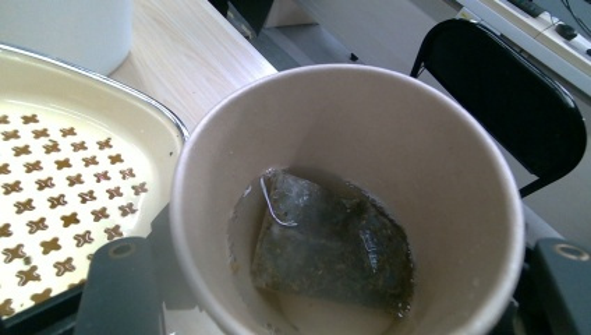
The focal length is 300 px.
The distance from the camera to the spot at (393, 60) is 1532 mm.
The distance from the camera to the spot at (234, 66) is 420 mm.
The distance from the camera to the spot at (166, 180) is 151 mm.
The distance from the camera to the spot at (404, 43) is 1458 mm.
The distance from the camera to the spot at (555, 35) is 1117 mm.
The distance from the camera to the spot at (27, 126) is 151 mm.
